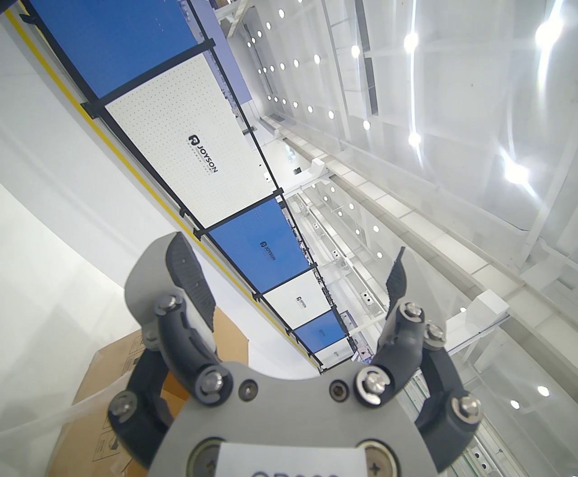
- closer to camera (the spot at pixel (508,377) vs the spot at pixel (499,140)): the spot at pixel (499,140)
- the spot at pixel (384,51) depth beyond the spot at pixel (221,240): 5.53 metres
- the spot at pixel (101,86) observed depth: 1.62 metres
- 3D dist the spot at pixel (301,2) to the spot at pixel (508,377): 19.91 metres
